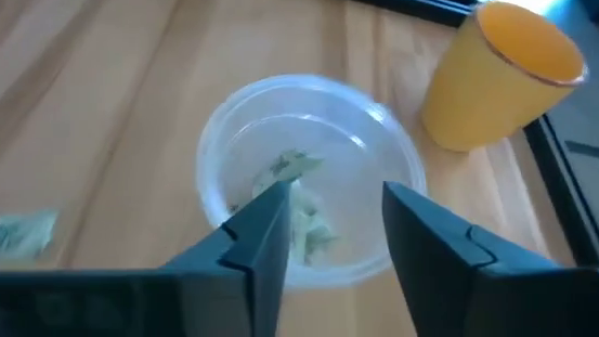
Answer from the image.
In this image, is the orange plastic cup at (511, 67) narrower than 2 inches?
no
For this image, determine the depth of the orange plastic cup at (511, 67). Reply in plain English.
Close to 8.6 inches.
